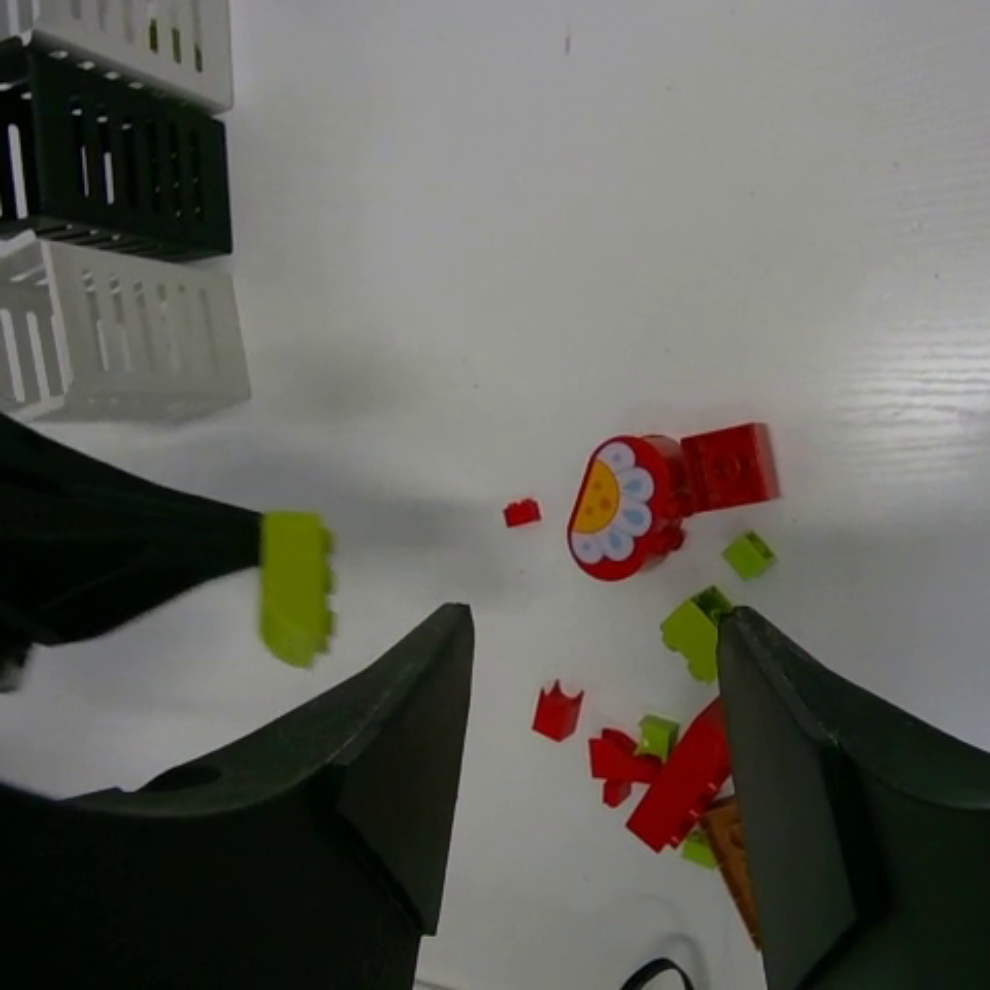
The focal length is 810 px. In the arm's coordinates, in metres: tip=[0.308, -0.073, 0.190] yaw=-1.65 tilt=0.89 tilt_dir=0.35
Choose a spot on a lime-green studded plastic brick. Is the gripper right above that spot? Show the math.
Lime-green studded plastic brick: at (293, 537)
Going straight down, the gripper lands at: (829, 525)
Error right in the image ~ -0.156 m
Error up in the image ~ 0.002 m
Image right, in the arm's axes = (cos(yaw), sin(yaw)) = (cos(-1.65), sin(-1.65)) = (-0.079, -0.997)
Image up, in the arm's axes = (-sin(yaw), cos(yaw)) = (0.997, -0.079)
Move = error right * image right + error up * image up = -0.156 * (-0.079, -0.997) + 0.002 * (0.997, -0.079) = (0.014, 0.155) m
Target = tip + move = (0.308, -0.073) + (0.014, 0.155) = (0.322, 0.082) m
Distance to move = sqrt(0.014**2 + 0.155**2) = 0.156 m
Lined up (within 0.02 m)? 0.156 >= 0.02, so no
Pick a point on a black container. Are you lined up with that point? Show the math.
Black container: at (60, 149)
Going straight down, the gripper lands at: (829, 525)
Error right in the image ~ -0.338 m
Error up in the image ~ 0.175 m
Image right, in the arm's axes = (cos(yaw), sin(yaw)) = (cos(-1.65), sin(-1.65)) = (-0.079, -0.997)
Image up, in the arm's axes = (-sin(yaw), cos(yaw)) = (0.997, -0.079)
Move = error right * image right + error up * image up = -0.338 * (-0.079, -0.997) + 0.175 * (0.997, -0.079) = (0.201, 0.323) m
Target = tip + move = (0.308, -0.073) + (0.201, 0.323) = (0.509, 0.250) m
Distance to move = sqrt(0.201**2 + 0.323**2) = 0.380 m
Lined up (within 0.02 m)? 0.380 >= 0.02, so no
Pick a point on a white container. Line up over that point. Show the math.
White container: at (87, 335)
Going straight down, the gripper lands at: (829, 525)
Error right in the image ~ -0.334 m
Error up in the image ~ 0.088 m
Image right, in the arm's axes = (cos(yaw), sin(yaw)) = (cos(-1.65), sin(-1.65)) = (-0.079, -0.997)
Image up, in the arm's axes = (-sin(yaw), cos(yaw)) = (0.997, -0.079)
Move = error right * image right + error up * image up = -0.334 * (-0.079, -0.997) + 0.088 * (0.997, -0.079) = (0.114, 0.326) m
Target = tip + move = (0.308, -0.073) + (0.114, 0.326) = (0.422, 0.253) m
Distance to move = sqrt(0.114**2 + 0.326**2) = 0.345 m
Lined up already (within 0.02 m)? 0.345 >= 0.02, so no
